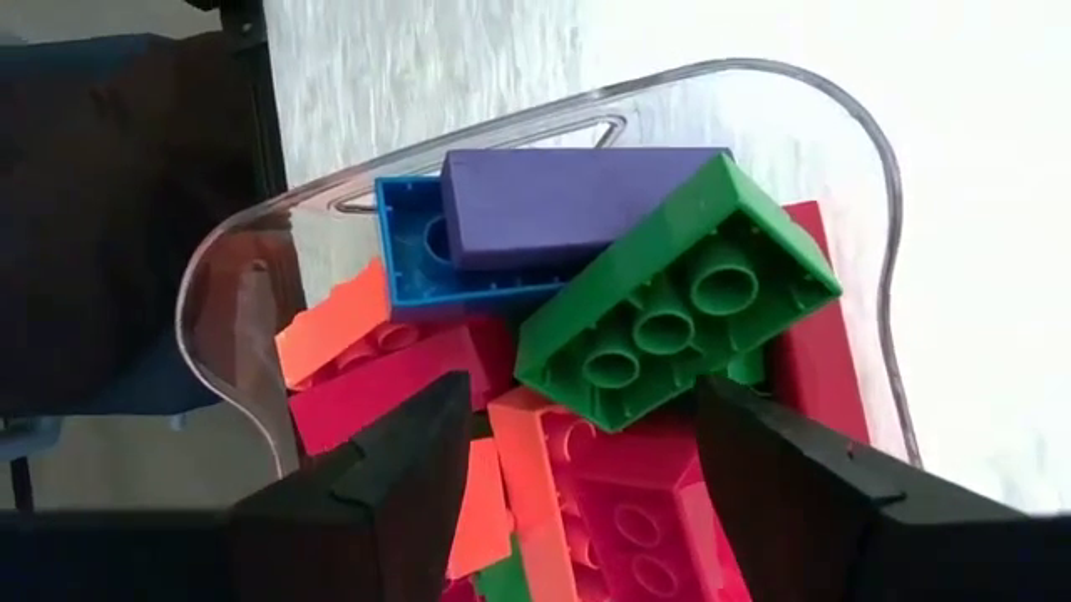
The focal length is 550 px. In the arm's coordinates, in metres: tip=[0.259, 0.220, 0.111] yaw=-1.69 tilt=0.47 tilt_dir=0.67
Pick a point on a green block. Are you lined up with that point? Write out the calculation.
Green block: pixel (715, 273)
Spot straight below the gripper: (602, 385)
Error right in the picture ≈ 0.024 m
Error up in the picture ≈ 0.025 m
Picture right, in the arm's axes = (cos(yaw), sin(yaw)) = (cos(-1.69), sin(-1.69)) = (-0.119, -0.993)
Picture up, in the arm's axes = (-sin(yaw), cos(yaw)) = (0.993, -0.119)
Move = error right × picture right + error up × picture up = 0.024 × (-0.119, -0.993) + 0.025 × (0.993, -0.119) = (0.022, -0.027) m
New position = tip + move = (0.259, 0.220) + (0.022, -0.027) = (0.281, 0.193) m
Length of the move = √(0.022² + (-0.027)²) = 0.035 m
Lined up (within 0.02 m)? 0.035 ≥ 0.02, so no
